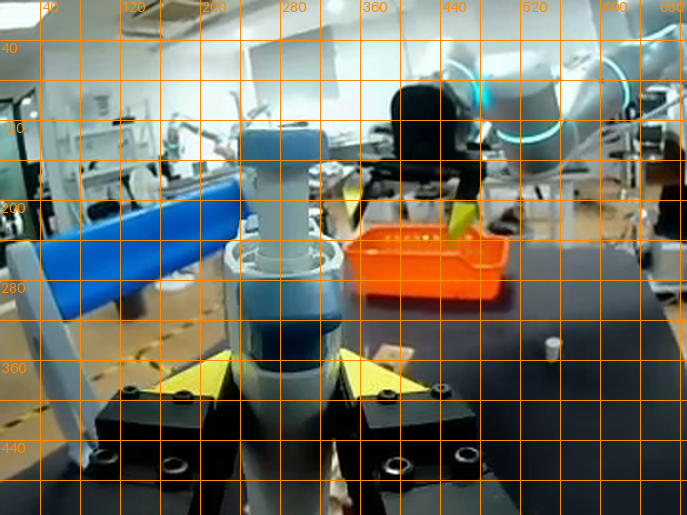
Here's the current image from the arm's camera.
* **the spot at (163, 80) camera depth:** 16.0 feet
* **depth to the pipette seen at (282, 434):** 0.3 feet
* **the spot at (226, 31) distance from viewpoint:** 15.3 feet
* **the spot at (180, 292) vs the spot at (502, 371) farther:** The spot at (180, 292)
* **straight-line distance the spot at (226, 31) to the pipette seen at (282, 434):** 18.6 feet
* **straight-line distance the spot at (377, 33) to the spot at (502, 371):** 18.4 feet
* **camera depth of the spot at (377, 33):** 16.6 feet
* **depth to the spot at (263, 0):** 12.5 feet
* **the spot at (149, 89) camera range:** 15.5 feet
